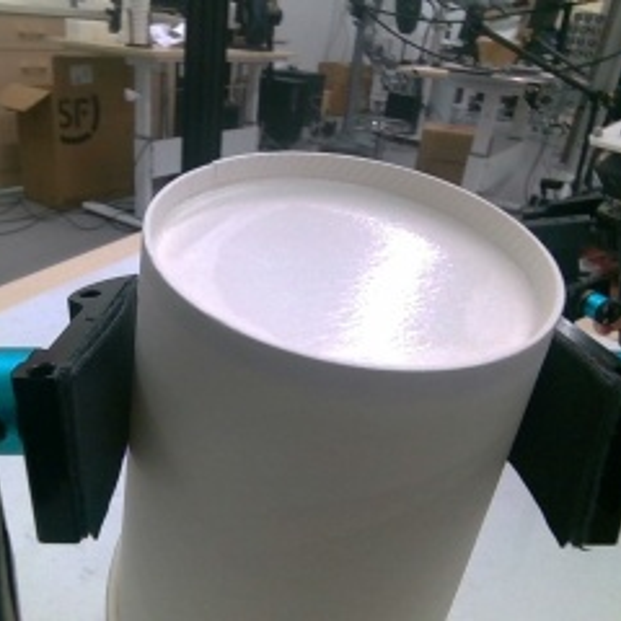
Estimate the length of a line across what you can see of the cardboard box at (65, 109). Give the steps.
Physical size ≈ 61.1 cm
Edge pixels: (62, 57), (72, 202)
Size in pixels = √((72 − 62)² + (202 − 57)²) = 145 px
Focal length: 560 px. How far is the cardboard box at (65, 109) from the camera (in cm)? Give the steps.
Distance = focal length × physical size / size in pixels = 560 × 61.1 / 145 = 236.0 cm
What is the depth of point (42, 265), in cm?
204.8
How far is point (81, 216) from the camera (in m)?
2.539
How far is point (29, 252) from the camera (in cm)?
214.8
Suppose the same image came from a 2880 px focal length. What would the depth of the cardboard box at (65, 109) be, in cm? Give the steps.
Distance = focal length × physical size / size in pixels = 2880 × 61.1 / 145 = 1213.6 cm
